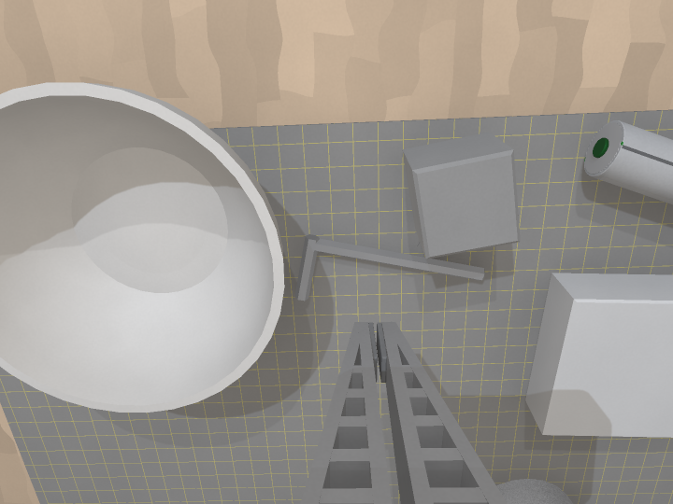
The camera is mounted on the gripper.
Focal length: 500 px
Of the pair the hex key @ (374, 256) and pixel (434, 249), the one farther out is the hex key @ (374, 256).
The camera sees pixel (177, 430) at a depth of 21.9 cm.
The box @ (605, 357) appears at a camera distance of 17.5 cm.
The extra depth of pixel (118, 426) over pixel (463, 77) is 5.9 cm.
